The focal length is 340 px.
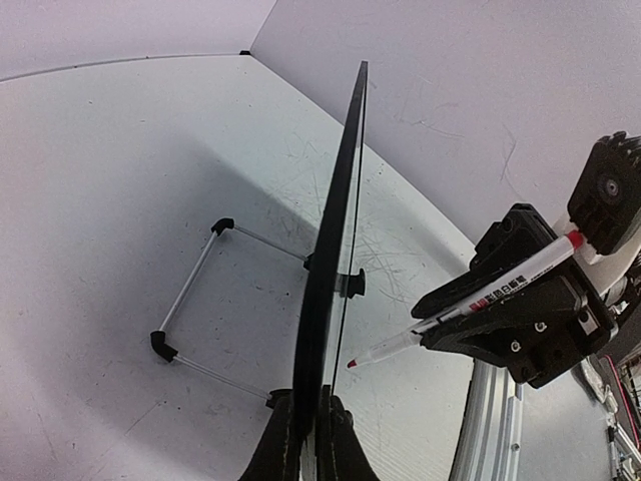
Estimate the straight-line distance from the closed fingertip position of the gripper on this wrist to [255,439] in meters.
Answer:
0.17

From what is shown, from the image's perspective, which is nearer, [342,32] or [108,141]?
[108,141]

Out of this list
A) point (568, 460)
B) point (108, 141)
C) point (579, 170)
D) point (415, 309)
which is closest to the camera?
point (415, 309)

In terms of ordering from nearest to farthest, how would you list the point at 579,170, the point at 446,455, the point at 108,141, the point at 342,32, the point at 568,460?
1. the point at 446,455
2. the point at 108,141
3. the point at 568,460
4. the point at 579,170
5. the point at 342,32

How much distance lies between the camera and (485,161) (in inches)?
24.01

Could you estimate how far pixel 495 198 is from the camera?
0.63 meters

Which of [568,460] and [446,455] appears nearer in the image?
[446,455]

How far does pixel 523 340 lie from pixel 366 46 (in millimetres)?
652

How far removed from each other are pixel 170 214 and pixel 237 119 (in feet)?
0.82

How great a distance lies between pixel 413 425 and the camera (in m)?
0.30

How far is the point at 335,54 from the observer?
668mm

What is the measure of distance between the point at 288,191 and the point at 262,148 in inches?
3.51

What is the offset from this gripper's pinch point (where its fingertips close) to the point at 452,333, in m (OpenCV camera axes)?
(0.065, -0.006, 0.052)

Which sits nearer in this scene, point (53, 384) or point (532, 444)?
point (53, 384)

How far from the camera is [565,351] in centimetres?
15.0

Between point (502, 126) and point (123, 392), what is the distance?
70.1 cm

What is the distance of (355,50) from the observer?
64.6 centimetres

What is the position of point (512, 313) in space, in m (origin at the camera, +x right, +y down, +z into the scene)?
(0.096, 0.038, 0.141)

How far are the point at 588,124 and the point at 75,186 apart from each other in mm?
802

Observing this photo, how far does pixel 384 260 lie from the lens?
0.46 m

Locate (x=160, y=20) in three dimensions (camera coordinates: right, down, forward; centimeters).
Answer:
(-26.7, -37.7, 48.1)

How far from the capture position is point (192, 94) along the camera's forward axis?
49.3 cm

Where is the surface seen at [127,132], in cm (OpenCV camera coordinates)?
(-22.4, -12.3, 36.1)

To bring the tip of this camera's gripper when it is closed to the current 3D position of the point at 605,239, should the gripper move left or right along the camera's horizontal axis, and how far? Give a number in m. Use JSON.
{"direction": "right", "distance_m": 0.137}

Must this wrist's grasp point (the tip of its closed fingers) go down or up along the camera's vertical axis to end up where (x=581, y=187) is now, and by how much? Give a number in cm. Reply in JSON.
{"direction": "up", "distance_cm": 7.4}

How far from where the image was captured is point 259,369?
266mm

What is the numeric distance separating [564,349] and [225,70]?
68.7cm
